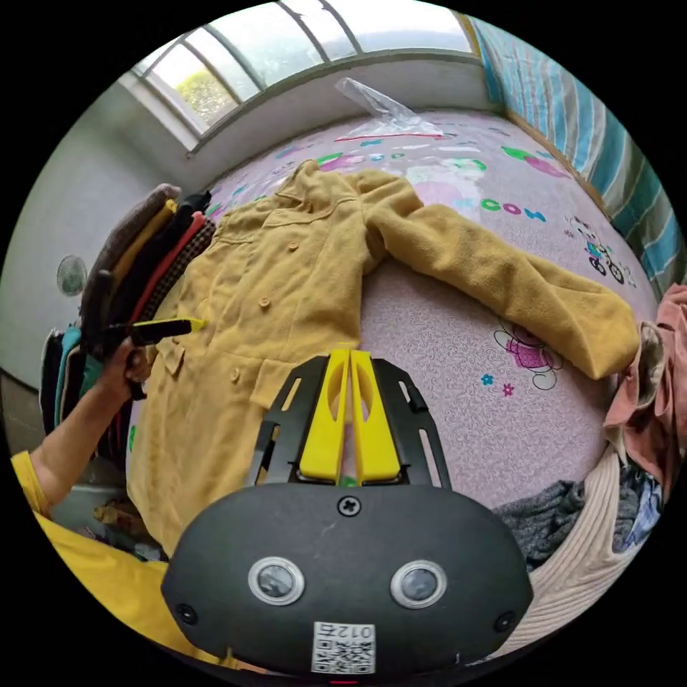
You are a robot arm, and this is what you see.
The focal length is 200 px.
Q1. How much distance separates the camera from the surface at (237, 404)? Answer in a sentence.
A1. The camera sees the surface at (237, 404) at a depth of 28.4 centimetres.

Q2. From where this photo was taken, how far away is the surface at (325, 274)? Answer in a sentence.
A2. From the look of it, the surface at (325, 274) is 28.3 centimetres from the camera.

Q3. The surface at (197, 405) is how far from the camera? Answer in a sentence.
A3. The surface at (197, 405) sits 31.3 centimetres from the camera.

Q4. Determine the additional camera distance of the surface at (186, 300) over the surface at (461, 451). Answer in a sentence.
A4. The surface at (186, 300) is more remote from the camera than the surface at (461, 451) by 24.0 centimetres.

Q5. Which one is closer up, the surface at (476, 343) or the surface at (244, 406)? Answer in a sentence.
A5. Of the surface at (476, 343) and the surface at (244, 406), nearest the camera position is the surface at (476, 343).

